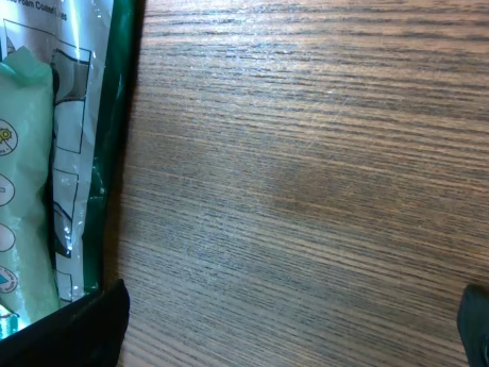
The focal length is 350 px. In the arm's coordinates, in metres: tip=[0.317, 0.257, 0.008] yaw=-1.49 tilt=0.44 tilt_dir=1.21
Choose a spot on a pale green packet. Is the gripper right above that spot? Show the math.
Pale green packet: at (13, 81)
Where the gripper would land: (318, 266)
Offset right in the image ~ -0.108 m
Offset up in the image ~ 0.059 m
Image right, in the arm's axes = (cos(yaw), sin(yaw)) = (cos(-1.49), sin(-1.49)) = (0.081, -0.997)
Image up, in the arm's axes = (-sin(yaw), cos(yaw)) = (0.997, 0.081)
Move = offset right * image right + offset up * image up = -0.108 * (0.081, -0.997) + 0.059 * (0.997, 0.081) = (0.050, 0.112) m
Target = tip + move = (0.317, 0.257) + (0.050, 0.112) = (0.367, 0.369) m
Length of the move = sqrt(0.050**2 + 0.112**2) = 0.123 m
Lined up (within 0.02 m)? 0.123 >= 0.02, so no
